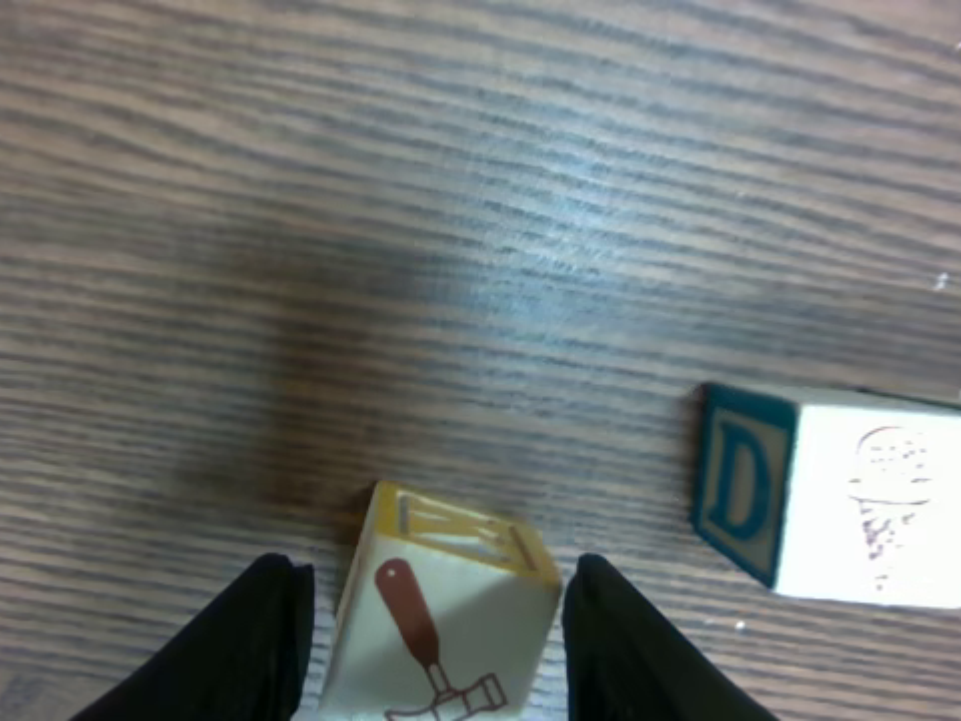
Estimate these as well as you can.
gripper too close to the white cube at (843, 487). which way should it move sideways, left or right? Left.
Toward which side of the frame must the hammer-picture cube at (451, 591) be moved to get to the white cube at (843, 487)? Say left or right. Right.
